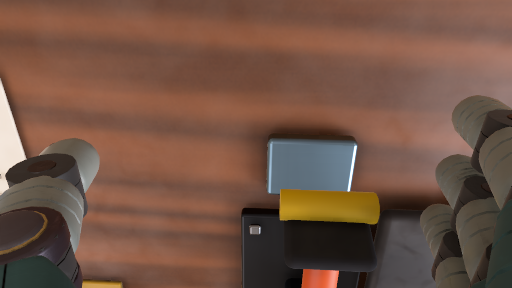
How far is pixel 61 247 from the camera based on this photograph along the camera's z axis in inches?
4.79

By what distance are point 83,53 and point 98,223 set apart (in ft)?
0.607

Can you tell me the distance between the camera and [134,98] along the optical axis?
29.5 centimetres

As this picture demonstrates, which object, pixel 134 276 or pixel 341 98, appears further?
pixel 134 276

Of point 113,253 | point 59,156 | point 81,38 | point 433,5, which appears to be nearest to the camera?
point 59,156

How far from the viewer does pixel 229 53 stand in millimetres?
274

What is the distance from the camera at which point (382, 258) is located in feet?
1.061

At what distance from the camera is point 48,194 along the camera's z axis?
14.5cm

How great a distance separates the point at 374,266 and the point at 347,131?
139 mm

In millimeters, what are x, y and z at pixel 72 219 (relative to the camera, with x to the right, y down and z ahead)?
(-81, 33, 144)

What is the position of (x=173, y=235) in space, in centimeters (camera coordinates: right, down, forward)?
(-9.1, 10.1, 36.1)

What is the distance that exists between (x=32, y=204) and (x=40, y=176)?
0.025m

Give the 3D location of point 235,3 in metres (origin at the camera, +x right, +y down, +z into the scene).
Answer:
(-0.016, -0.111, 0.257)

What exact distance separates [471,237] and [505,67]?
0.198 metres

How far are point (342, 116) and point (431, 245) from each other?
0.133 metres

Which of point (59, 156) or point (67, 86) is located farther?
point (67, 86)

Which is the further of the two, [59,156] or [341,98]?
[341,98]

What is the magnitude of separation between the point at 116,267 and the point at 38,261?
0.312 meters

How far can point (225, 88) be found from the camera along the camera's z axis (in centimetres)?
28.7

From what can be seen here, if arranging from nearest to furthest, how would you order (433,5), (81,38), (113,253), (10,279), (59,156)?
(10,279), (59,156), (433,5), (81,38), (113,253)

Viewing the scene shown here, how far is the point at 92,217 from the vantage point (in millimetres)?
356

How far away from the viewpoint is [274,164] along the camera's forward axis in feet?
0.971

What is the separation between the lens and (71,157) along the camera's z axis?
0.175 m
